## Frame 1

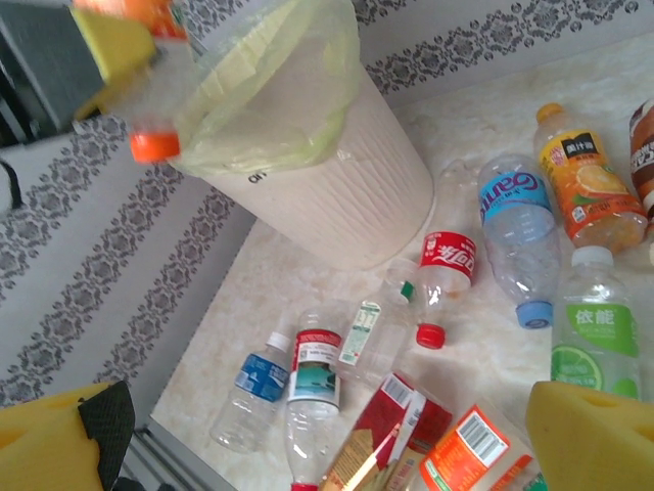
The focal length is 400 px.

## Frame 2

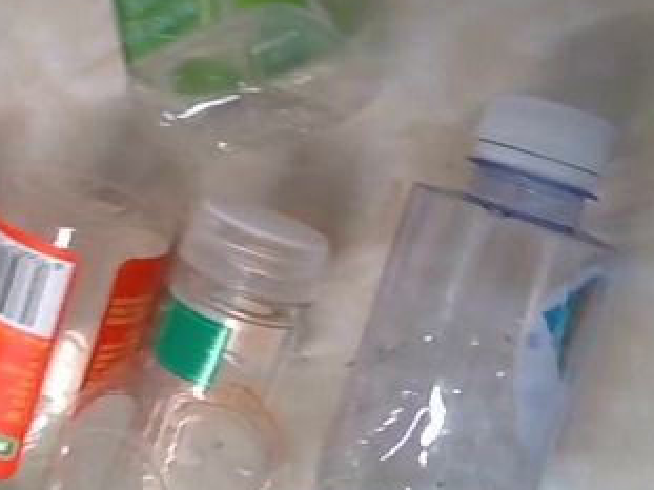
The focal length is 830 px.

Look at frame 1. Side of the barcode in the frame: right.
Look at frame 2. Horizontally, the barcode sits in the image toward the left.
